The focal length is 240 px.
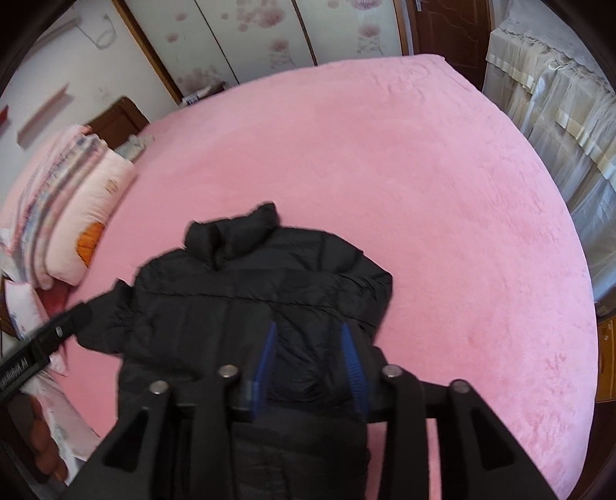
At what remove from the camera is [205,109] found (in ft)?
3.179

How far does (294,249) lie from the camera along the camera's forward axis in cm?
35.3

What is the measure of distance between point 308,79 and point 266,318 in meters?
1.011

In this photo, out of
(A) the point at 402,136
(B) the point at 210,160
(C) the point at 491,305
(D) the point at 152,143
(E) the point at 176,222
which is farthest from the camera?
(D) the point at 152,143

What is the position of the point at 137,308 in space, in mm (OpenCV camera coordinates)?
(-364, 93, 399)

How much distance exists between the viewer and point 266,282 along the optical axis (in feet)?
1.042

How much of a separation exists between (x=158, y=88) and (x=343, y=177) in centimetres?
220.1

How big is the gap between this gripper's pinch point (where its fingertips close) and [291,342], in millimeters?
148

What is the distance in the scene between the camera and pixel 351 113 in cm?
54.8

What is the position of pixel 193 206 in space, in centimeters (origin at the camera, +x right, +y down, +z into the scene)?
(-29.5, -14.8, 54.0)

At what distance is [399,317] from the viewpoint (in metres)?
0.286

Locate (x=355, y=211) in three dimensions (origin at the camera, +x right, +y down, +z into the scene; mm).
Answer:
(78, -88, 383)

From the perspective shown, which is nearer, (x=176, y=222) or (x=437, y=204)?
(x=437, y=204)

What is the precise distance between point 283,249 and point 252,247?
5.6 centimetres

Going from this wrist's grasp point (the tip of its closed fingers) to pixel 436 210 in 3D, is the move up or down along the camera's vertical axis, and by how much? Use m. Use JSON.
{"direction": "up", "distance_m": 0.125}

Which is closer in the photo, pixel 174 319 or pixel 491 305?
pixel 491 305

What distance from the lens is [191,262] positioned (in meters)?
0.406

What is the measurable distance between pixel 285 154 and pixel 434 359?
52.2cm

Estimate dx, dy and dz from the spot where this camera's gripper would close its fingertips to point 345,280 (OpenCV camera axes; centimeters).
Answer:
(4.5, -1.6, 16.5)

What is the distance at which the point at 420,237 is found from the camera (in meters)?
0.326

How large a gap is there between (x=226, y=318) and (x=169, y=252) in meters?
0.249

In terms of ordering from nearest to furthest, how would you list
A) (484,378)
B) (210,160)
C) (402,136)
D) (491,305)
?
1. (484,378)
2. (491,305)
3. (402,136)
4. (210,160)

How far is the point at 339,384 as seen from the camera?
0.231 meters

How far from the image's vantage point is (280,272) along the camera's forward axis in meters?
0.324

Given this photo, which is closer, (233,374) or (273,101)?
(233,374)

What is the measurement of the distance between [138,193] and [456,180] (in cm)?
102.5

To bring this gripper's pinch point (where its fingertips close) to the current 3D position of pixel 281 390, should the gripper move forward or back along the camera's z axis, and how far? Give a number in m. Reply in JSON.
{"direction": "forward", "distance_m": 0.117}
